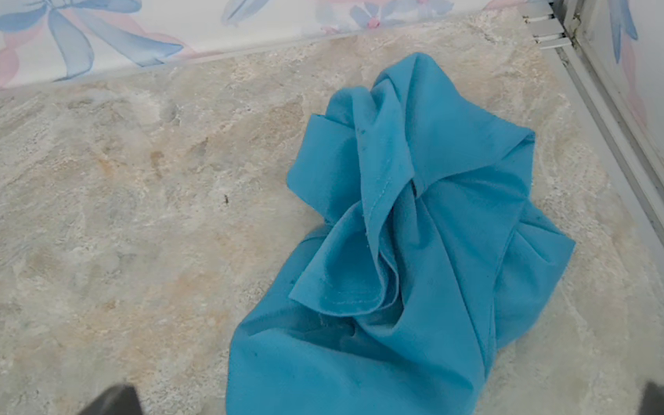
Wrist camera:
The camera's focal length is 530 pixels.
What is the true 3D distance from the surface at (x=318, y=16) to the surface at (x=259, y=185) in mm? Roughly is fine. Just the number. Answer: 192
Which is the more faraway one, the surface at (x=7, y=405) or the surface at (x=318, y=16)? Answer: surface at (x=318, y=16)
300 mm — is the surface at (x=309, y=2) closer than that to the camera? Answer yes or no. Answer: no
